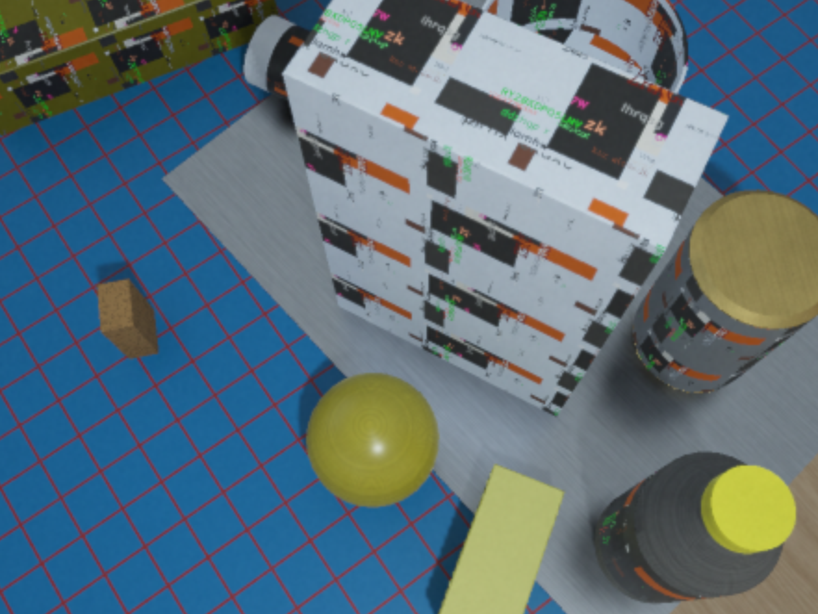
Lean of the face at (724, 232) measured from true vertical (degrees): 90°
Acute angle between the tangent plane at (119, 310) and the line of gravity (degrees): 89°
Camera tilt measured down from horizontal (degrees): 71°
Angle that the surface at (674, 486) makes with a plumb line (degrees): 27°
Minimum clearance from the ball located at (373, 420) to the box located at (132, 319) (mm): 101 mm
